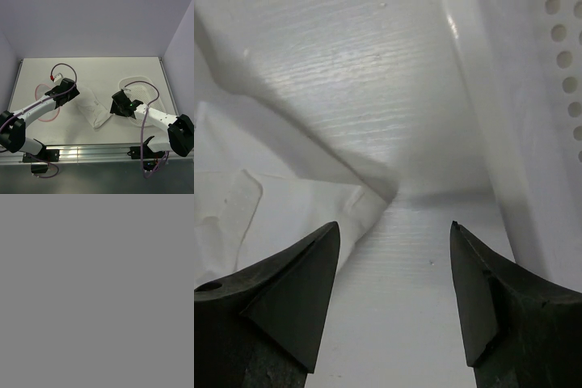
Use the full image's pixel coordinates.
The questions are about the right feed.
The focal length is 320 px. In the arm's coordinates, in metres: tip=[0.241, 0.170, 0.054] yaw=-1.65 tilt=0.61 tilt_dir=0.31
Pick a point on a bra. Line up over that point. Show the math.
Bra: pixel (221, 186)
Where the gripper would land: (416, 200)
Gap right in the image: about -0.116 m
Gap up in the image: about 0.007 m
Image right, in the arm's axes = (cos(yaw), sin(yaw)) = (cos(-1.65), sin(-1.65)) = (-0.079, -0.997)
Image up, in the arm's axes = (-sin(yaw), cos(yaw)) = (0.997, -0.079)
Move = gap right * image right + gap up * image up = -0.116 * (-0.079, -0.997) + 0.007 * (0.997, -0.079) = (0.016, 0.115) m
New position = tip + move = (0.241, 0.170) + (0.016, 0.115) = (0.257, 0.285) m
Distance to move = sqrt(0.016^2 + 0.115^2) = 0.116 m
Lined up to begin with (within 0.02 m)? 0.116 >= 0.02, so no
